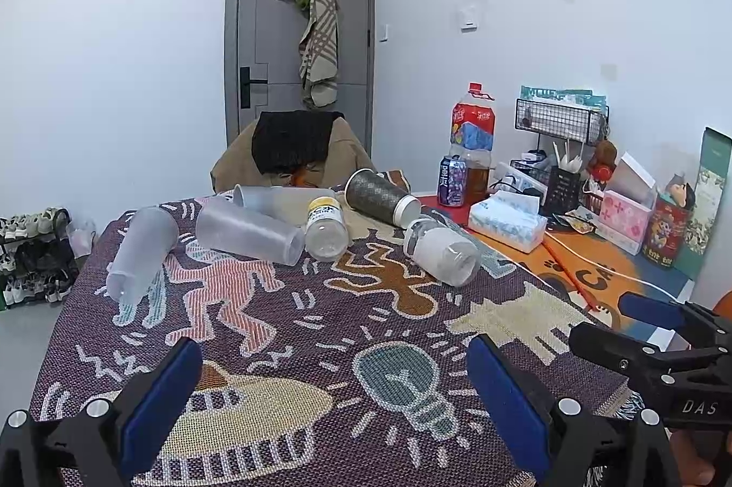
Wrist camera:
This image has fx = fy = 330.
Which is farther out, the frosted plastic cup at pixel (226, 227) or the blue can?
1) the blue can
2) the frosted plastic cup
-> 1
Please tell me the depth of the patterned woven cloth at pixel (334, 456) as seen from the camera.
1) 35.5 centimeters
2) 22.0 centimeters
-> 2
Can I get the width of the frosted plastic cup at pixel (226, 227)?
1) 11.0 centimeters
2) 6.8 centimeters
3) 17.8 centimeters
-> 2
Taking depth into account, what's the distance between the blue can at pixel (454, 171) and the frosted plastic cup at pixel (226, 227)?
1) 86.9 centimeters
2) 50.3 centimeters
-> 2
